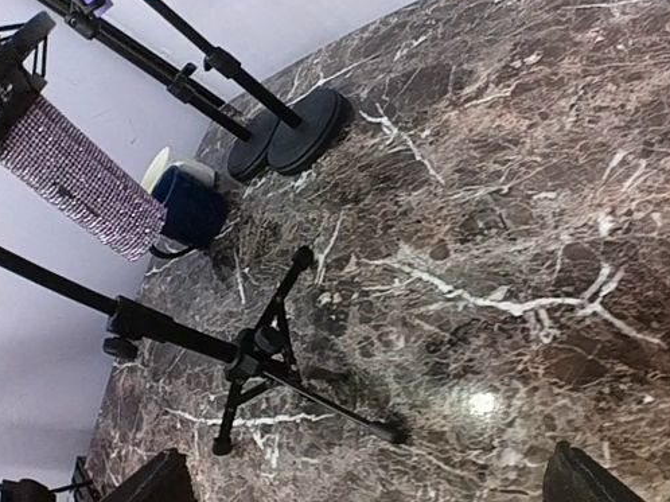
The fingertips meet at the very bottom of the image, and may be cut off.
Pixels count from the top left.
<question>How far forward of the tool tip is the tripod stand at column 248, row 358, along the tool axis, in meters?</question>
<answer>about 0.176 m</answer>
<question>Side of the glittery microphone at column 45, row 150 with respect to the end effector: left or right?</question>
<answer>left</answer>
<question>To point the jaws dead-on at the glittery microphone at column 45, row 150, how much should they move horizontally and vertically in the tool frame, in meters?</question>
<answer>left: 0.148 m and up: 0.053 m</answer>
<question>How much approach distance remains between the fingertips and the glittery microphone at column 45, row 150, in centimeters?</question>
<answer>about 11.1 cm</answer>
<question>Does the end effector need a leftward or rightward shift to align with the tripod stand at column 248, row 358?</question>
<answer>left</answer>
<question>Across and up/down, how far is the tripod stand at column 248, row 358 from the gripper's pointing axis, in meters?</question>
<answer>left: 0.083 m and down: 0.111 m</answer>
